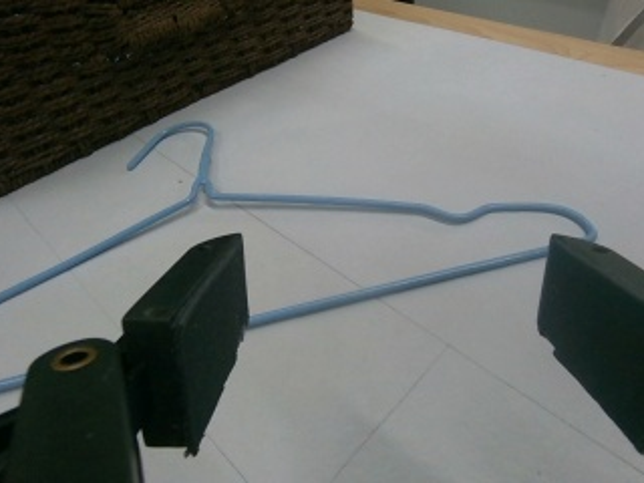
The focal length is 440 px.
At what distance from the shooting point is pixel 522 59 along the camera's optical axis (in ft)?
1.191

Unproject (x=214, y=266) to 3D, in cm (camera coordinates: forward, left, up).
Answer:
(8.3, 2.0, -0.5)

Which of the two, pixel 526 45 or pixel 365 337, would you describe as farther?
pixel 526 45

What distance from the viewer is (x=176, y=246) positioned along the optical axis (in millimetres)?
250

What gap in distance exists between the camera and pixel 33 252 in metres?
0.260

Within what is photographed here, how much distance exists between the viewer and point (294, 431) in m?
0.168

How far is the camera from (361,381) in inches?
7.05

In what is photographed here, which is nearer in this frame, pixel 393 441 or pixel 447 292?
pixel 393 441

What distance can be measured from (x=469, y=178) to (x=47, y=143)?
280mm

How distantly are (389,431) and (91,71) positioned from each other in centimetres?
29.7

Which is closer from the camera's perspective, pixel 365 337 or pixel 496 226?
pixel 365 337

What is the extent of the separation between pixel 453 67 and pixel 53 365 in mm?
375

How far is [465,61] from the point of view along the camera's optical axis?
37.0 cm

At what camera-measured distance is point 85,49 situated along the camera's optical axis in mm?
295

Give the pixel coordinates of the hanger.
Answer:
[331, 204]

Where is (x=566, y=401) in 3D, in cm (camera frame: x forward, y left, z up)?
(16.1, -9.4, -6.2)

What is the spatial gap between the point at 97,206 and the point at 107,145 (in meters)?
0.073

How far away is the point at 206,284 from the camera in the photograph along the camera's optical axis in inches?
3.05
